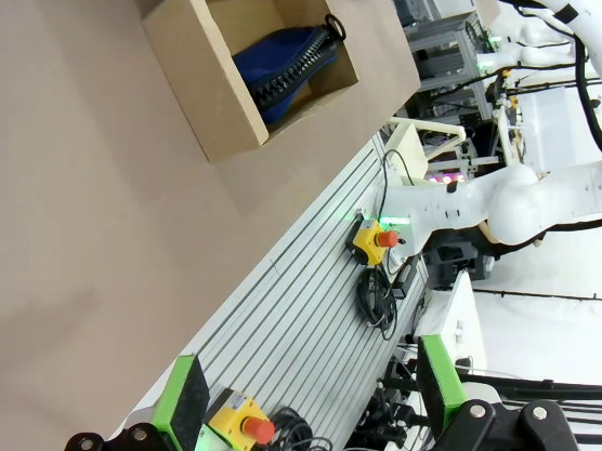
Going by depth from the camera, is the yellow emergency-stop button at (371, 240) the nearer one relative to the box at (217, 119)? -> No.
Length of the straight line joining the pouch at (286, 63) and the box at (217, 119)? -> Straight line: 0.096 meters.
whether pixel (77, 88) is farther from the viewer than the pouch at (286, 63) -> No.
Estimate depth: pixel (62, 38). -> Estimated at 0.294 meters.
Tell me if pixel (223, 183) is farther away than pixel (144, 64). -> Yes.
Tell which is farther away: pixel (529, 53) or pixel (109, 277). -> Pixel (529, 53).
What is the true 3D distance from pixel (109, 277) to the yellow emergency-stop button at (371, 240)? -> Roughly 0.620 meters.
